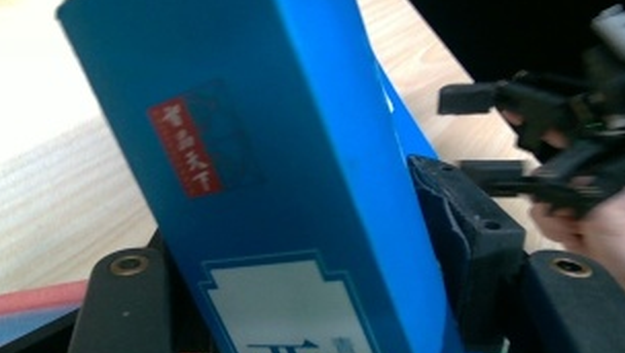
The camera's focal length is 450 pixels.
**What distance separates the blue book at (x=262, y=128) from the camera? Answer in millimeters.**
Approx. 56mm

**What distance separates the spot at (x=381, y=315) from the camera? Answer in millimeters.**
Approx. 63mm

**Now determine: the spot at (x=214, y=282) or the spot at (x=410, y=17), which is farther from the camera?**
The spot at (x=410, y=17)

**Which is farther out, the spot at (x=79, y=214) or the spot at (x=445, y=202)?**
The spot at (x=79, y=214)

**Estimate how far the blue book at (x=262, y=128) lies from the spot at (x=597, y=232) in the physical scene. Answer in millimeters.**
Approx. 296mm

